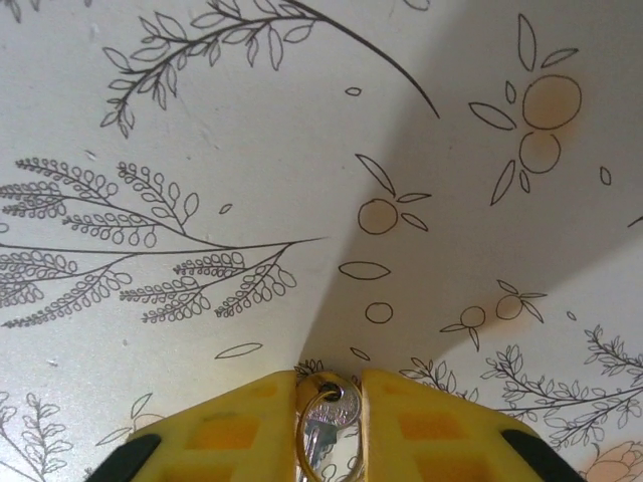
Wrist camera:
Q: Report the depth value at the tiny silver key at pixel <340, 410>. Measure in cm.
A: 9.6 cm
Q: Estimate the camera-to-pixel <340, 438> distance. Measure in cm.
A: 9.9 cm
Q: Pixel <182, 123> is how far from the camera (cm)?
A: 7.4 cm
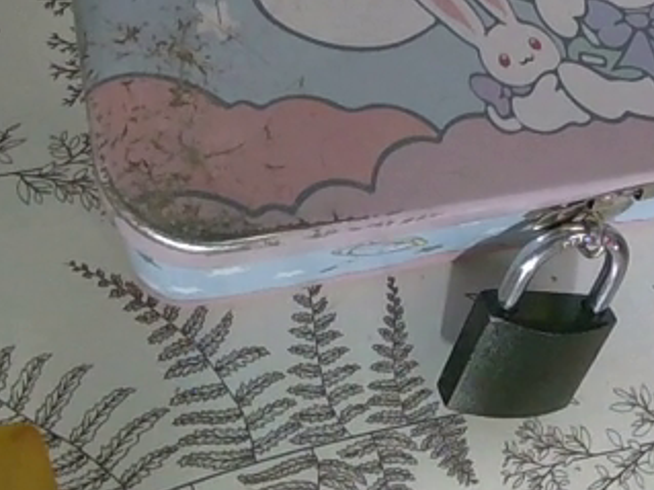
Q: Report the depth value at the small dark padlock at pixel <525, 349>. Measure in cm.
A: 16.3 cm
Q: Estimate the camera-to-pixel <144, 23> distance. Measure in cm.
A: 11.1 cm
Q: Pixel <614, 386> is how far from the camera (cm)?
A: 19.3 cm
